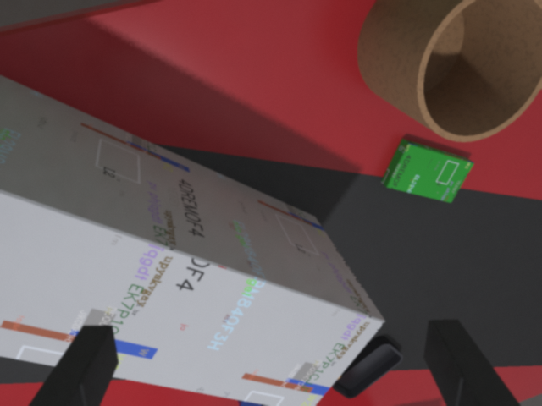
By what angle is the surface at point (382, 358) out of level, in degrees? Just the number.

1

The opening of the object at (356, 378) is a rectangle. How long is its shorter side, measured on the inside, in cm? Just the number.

3

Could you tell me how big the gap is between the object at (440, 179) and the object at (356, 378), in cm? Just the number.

14

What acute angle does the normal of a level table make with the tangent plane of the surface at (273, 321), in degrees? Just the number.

90

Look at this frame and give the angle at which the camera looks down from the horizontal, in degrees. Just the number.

57

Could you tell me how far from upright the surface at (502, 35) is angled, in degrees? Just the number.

1

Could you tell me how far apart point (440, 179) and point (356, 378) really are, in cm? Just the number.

22

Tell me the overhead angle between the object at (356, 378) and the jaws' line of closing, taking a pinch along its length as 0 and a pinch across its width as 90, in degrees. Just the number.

39

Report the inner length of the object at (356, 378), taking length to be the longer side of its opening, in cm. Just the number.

6

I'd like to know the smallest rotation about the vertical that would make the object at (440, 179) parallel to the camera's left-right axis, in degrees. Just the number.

21

